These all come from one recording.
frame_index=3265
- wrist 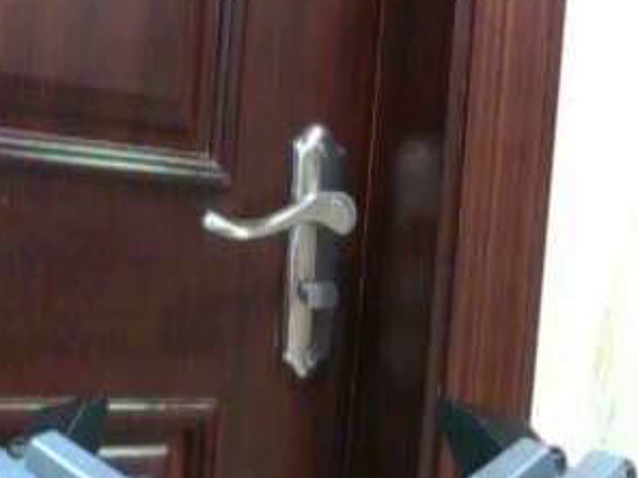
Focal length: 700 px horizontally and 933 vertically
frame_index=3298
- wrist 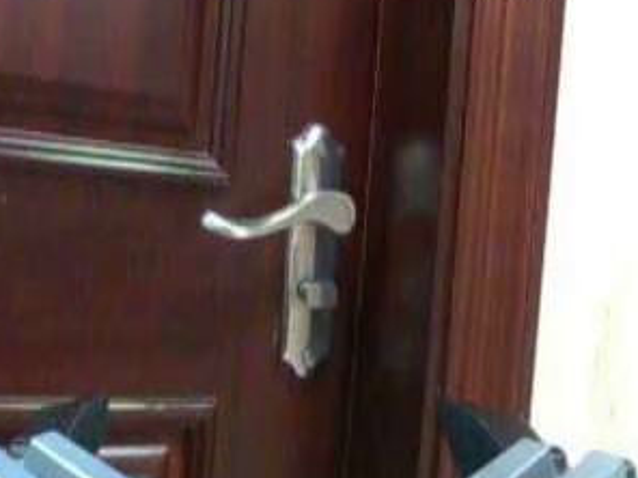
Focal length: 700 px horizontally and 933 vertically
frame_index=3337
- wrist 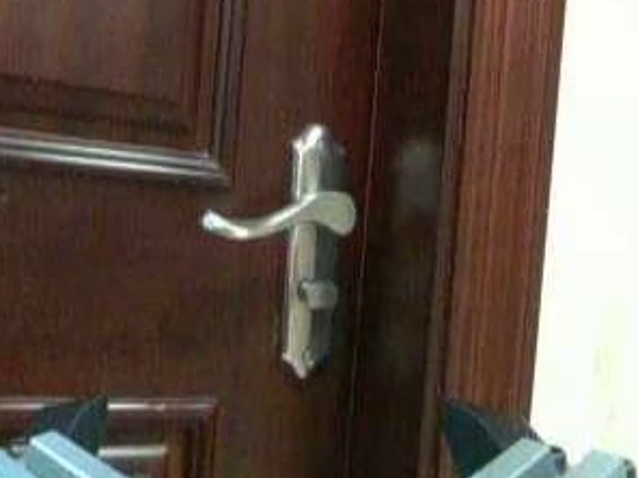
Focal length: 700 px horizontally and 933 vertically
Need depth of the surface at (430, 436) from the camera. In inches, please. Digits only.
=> 19.6
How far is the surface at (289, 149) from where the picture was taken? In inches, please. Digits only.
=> 21.1
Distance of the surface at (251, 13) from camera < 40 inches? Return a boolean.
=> true
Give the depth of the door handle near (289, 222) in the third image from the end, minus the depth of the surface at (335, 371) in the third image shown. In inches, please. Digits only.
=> -2.9
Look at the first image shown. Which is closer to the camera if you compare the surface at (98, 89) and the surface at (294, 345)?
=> surface at (98, 89)
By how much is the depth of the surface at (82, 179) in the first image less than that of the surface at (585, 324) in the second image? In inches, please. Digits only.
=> 3.2
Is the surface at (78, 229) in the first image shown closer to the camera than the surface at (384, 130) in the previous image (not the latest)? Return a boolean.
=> true
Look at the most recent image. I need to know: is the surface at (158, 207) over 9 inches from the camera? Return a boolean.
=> true
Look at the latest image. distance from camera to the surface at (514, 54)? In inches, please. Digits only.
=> 18.9
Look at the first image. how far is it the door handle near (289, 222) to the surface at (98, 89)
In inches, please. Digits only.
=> 6.0
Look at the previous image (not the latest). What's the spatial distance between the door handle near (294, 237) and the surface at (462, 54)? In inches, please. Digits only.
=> 6.2
